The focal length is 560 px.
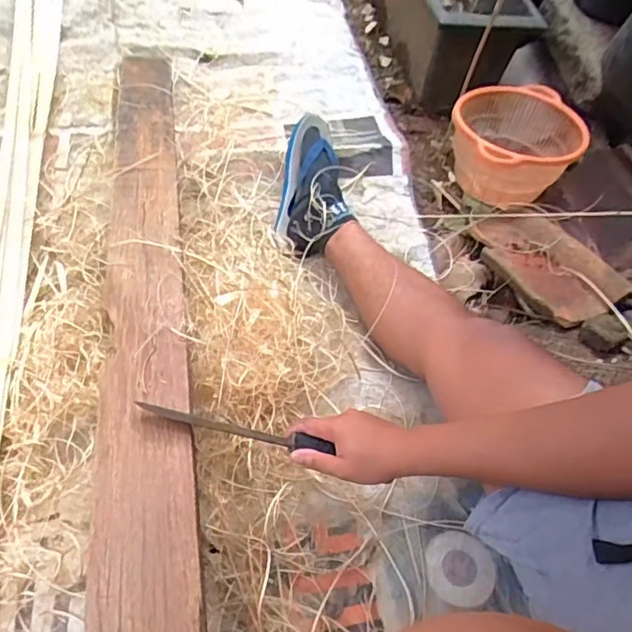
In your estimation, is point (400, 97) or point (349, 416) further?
point (400, 97)

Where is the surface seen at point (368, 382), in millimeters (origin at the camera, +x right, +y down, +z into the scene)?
(74, 99, 795)

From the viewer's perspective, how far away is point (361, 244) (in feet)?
3.066

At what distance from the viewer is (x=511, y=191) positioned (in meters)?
1.113

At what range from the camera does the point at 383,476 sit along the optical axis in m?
0.594

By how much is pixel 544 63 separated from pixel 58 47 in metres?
1.041

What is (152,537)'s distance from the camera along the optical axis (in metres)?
0.517

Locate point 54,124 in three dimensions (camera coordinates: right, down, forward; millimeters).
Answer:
(-533, -382, 1172)

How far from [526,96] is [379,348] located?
2.243ft

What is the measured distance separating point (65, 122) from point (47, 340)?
594 mm

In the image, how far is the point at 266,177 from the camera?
3.629ft

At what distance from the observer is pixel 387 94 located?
133.8cm

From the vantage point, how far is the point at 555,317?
3.030 feet

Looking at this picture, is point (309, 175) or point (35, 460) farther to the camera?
point (309, 175)

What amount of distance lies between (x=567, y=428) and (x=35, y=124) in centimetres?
110.3

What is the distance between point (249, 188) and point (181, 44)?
50.9 centimetres

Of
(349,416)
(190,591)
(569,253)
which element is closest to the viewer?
(190,591)

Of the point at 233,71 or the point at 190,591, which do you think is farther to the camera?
the point at 233,71

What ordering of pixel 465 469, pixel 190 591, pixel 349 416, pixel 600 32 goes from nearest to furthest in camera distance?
pixel 190 591 < pixel 465 469 < pixel 349 416 < pixel 600 32

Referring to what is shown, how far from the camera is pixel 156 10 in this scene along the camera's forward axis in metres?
1.415

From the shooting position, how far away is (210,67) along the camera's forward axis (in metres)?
1.333

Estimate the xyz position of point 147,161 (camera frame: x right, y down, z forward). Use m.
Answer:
(-0.287, -0.257, 0.977)

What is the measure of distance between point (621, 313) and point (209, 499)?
2.394 ft
